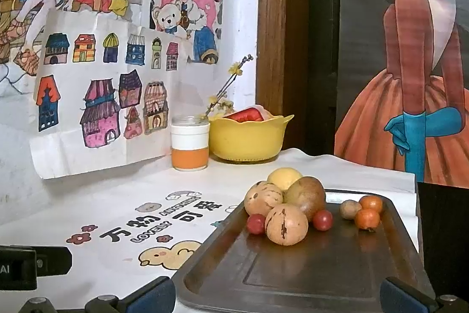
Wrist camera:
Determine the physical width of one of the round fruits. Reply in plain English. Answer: I'd put it at 4 cm.
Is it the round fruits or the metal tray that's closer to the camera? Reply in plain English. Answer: The metal tray, it seems.
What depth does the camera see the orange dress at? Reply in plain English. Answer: I'd estimate 81 cm.
